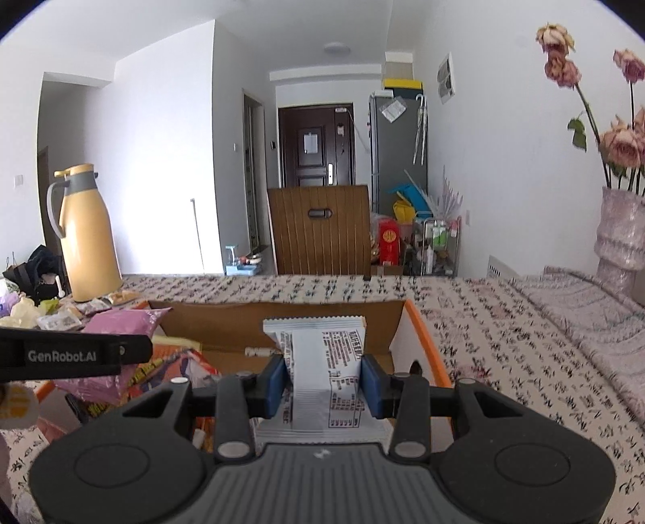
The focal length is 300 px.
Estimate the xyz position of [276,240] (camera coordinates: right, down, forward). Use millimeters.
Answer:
(-174, -189, 1098)

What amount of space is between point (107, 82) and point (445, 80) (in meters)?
3.454

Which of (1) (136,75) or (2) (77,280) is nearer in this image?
(2) (77,280)

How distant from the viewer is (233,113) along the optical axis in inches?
106.85

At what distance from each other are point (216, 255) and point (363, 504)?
9.641 ft

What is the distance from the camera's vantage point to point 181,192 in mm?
2542

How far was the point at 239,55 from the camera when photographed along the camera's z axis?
2561 millimetres

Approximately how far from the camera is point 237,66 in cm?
257.1

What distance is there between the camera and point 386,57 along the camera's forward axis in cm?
276.0

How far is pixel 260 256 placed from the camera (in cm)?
346.0

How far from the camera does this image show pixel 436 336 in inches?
14.85

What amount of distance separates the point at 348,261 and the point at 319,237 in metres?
0.148

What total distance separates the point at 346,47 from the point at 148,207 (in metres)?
3.034

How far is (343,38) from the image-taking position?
8.511 feet

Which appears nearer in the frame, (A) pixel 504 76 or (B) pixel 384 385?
(B) pixel 384 385

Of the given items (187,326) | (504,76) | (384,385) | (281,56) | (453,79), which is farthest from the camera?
(281,56)

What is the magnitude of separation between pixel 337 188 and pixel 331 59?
3.540 metres

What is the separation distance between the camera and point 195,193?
254.0cm

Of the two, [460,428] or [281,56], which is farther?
[281,56]

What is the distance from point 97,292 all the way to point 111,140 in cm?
308.4

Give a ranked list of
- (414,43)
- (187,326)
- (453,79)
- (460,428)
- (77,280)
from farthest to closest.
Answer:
(414,43) > (453,79) > (77,280) > (187,326) > (460,428)

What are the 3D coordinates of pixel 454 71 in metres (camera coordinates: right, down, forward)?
(0.885, -1.479, 1.475)

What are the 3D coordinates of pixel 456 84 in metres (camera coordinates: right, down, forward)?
(0.883, -1.372, 1.500)
